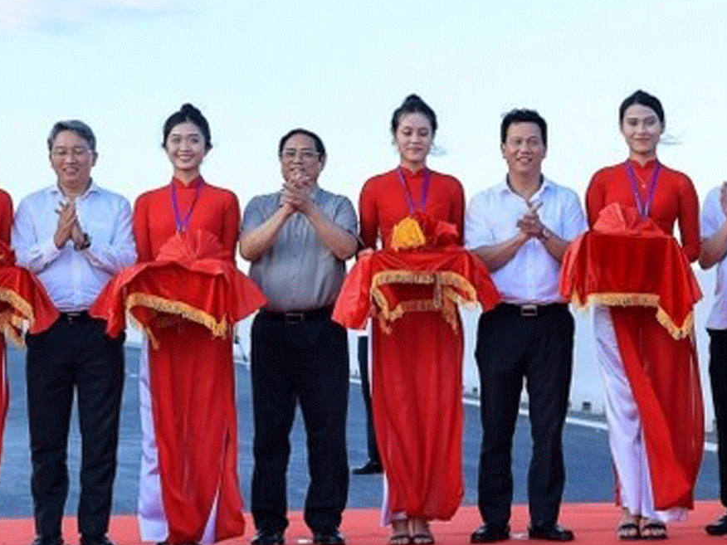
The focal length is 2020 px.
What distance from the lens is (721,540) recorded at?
25.0 ft

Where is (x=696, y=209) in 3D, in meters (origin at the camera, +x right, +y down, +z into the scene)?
(1.27, -0.24, 7.73)

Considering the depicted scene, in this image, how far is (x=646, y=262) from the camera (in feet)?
24.6

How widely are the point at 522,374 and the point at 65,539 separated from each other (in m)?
1.98

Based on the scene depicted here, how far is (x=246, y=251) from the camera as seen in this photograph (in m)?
7.56

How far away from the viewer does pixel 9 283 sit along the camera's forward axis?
23.7ft

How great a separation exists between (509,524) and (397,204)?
1316 mm

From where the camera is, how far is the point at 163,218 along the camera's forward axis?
7531 mm

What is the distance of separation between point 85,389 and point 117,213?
67cm

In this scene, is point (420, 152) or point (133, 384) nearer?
point (420, 152)

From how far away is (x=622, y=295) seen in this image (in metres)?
7.46

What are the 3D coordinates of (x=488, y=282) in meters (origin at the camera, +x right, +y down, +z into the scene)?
(0.46, 0.04, 7.42)

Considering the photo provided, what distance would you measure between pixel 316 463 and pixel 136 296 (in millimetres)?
981

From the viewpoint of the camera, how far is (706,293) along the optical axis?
18.3 m

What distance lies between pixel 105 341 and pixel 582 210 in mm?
1883

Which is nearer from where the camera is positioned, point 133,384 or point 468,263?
point 468,263

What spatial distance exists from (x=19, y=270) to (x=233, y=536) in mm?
1303

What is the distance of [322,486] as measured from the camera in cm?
763

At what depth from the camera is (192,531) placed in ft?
24.5

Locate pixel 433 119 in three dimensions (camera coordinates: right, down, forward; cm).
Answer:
(27, -58, 772)
